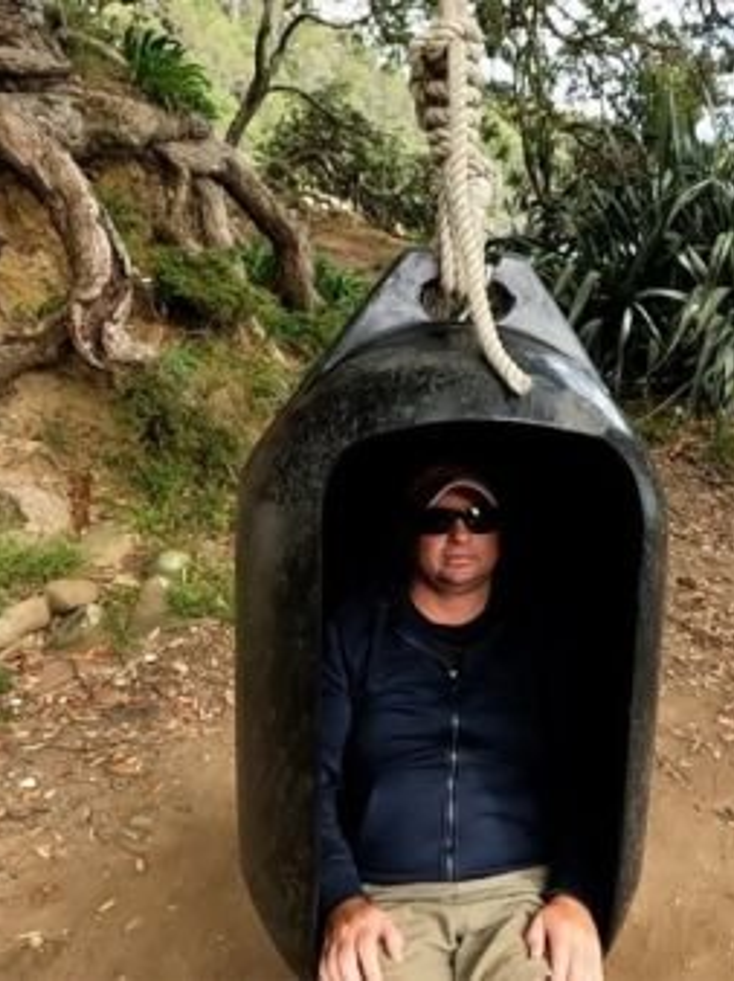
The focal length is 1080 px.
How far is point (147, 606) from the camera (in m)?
3.355
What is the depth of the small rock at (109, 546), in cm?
362.2
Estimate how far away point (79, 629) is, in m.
3.227
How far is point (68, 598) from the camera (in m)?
3.297
